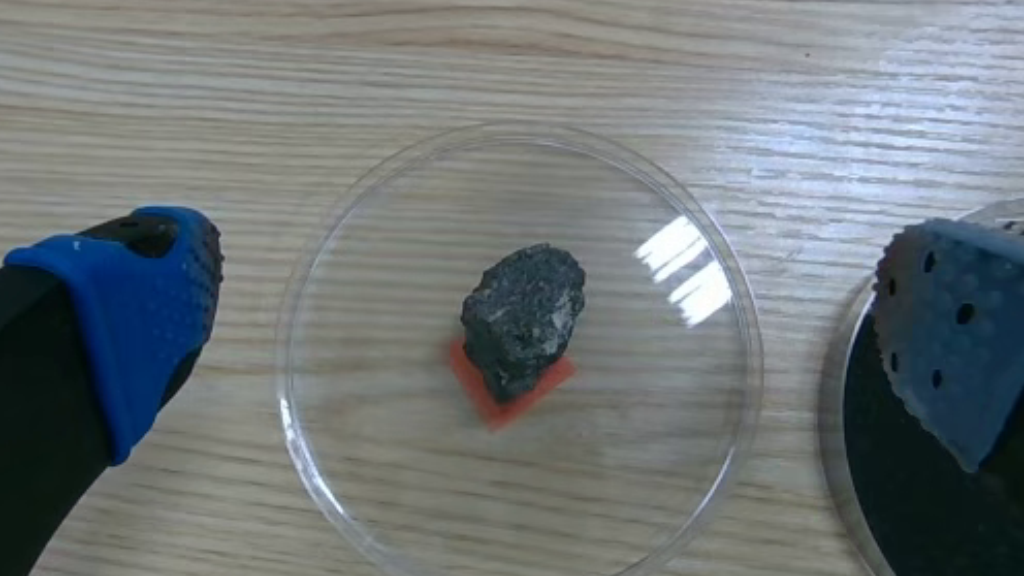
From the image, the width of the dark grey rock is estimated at 2.9cm.
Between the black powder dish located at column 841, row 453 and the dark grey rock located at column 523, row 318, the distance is 6.7cm.
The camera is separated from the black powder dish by 15.4cm.
